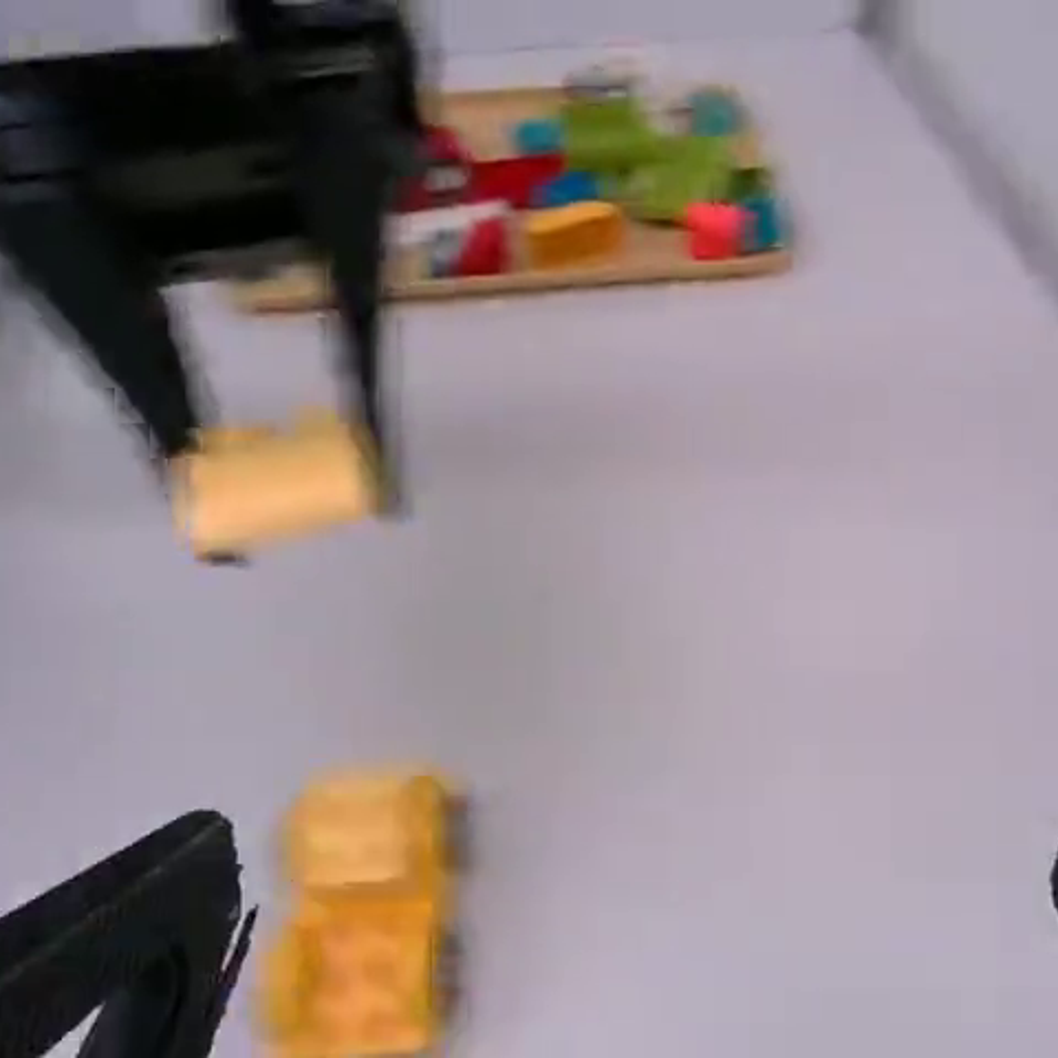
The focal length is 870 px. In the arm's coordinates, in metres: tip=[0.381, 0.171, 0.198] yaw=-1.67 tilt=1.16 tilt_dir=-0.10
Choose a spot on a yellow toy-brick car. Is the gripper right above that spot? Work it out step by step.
Yellow toy-brick car: pixel (366, 957)
Where the gripper would land: below the picture
Gap right in the picture ≈ -0.092 m
Gap up in the picture ≈ 0.045 m
Picture right, in the arm's axes = (cos(yaw), sin(yaw)) = (cos(-1.67), sin(-1.67)) = (-0.099, -0.995)
Picture up, in the arm's axes = (-sin(yaw), cos(yaw)) = (0.995, -0.099)
Move = gap right × picture right + gap up × picture up = -0.092 × (-0.099, -0.995) + 0.045 × (0.995, -0.099) = (0.054, 0.087) m
Goal = tip + move = (0.381, 0.171) + (0.054, 0.087) = (0.435, 0.258) m
Length of the move = √(0.054² + 0.087²) = 0.102 m
Lined up (within 0.02 m)? 0.102 ≥ 0.02, so no
